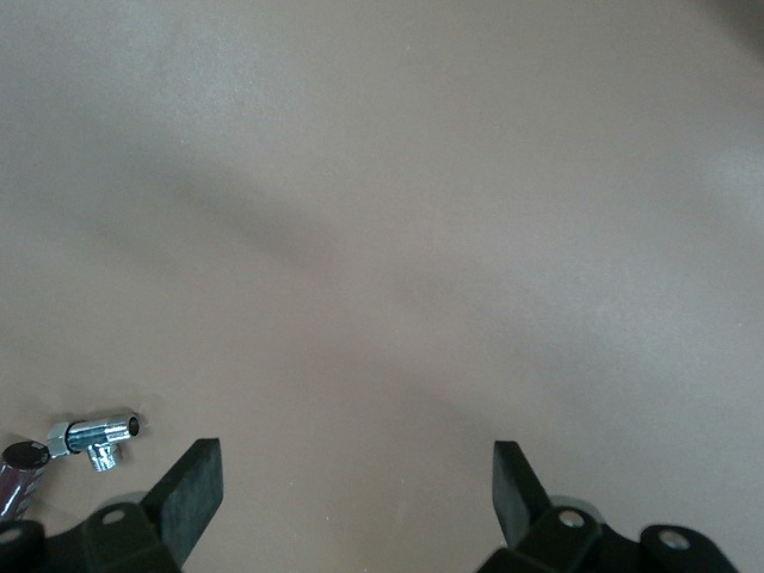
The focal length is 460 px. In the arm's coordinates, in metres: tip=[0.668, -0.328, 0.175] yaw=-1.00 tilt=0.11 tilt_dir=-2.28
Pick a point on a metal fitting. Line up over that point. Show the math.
Metal fitting: at (99, 436)
Where the gripper would land: (364, 331)
Error right in the picture ≈ -0.194 m
Error up in the picture ≈ -0.070 m
Picture right, in the arm's axes = (cos(yaw), sin(yaw)) = (cos(-1.00), sin(-1.00)) = (0.540, -0.841)
Picture up, in the arm's axes = (-sin(yaw), cos(yaw)) = (0.841, 0.540)
Move = error right · picture right + error up · picture up = -0.194 · (0.540, -0.841) + (-0.070) · (0.841, 0.540) = (-0.164, 0.125) m
New position = tip + move = (0.668, -0.328) + (-0.164, 0.125) = (0.504, -0.203) m
Distance to move = √((-0.164)² + 0.125²) = 0.206 m
Lined up before moving (within 0.02 m)? 0.206 ≥ 0.02, so no
